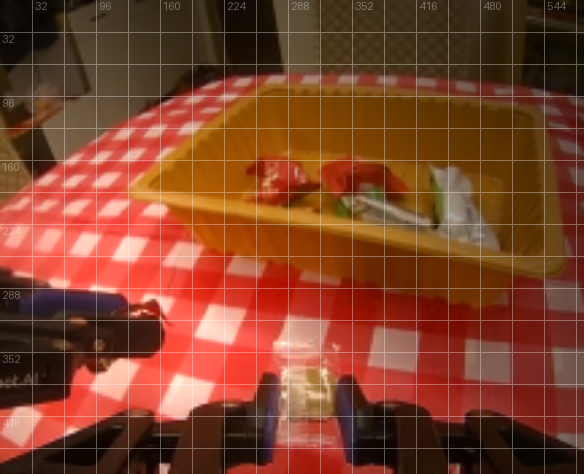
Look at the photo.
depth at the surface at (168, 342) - 262 mm.
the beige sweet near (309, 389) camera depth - 132 mm.
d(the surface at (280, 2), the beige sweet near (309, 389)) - 1451 mm.
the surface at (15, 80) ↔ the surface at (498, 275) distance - 2589 mm.
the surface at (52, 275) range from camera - 336 mm.
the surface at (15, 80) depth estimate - 1936 mm.
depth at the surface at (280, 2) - 1301 mm.
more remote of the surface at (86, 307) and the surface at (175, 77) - The surface at (175, 77).
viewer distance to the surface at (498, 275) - 210 mm.
